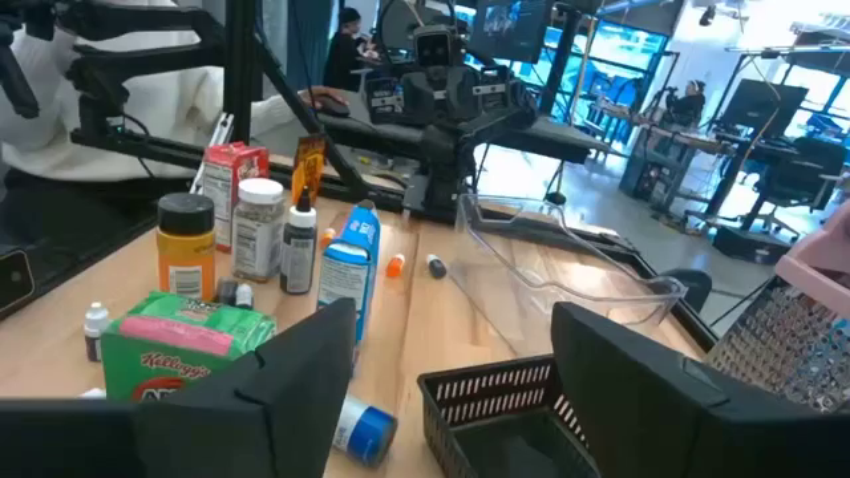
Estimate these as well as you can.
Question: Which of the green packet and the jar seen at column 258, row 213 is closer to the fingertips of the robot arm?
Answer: green packet

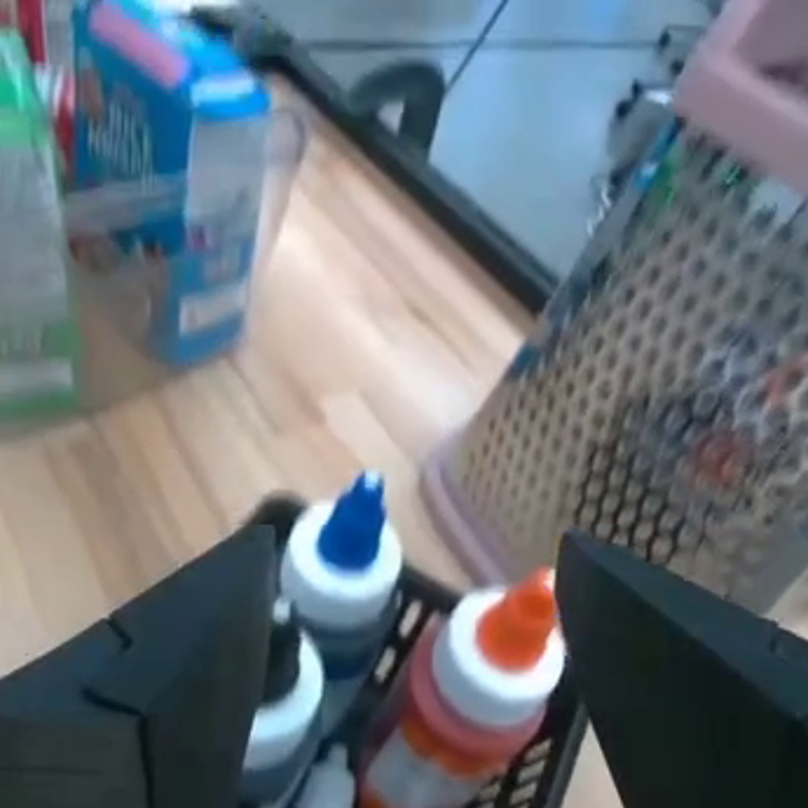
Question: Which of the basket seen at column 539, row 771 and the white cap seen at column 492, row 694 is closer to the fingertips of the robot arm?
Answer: white cap

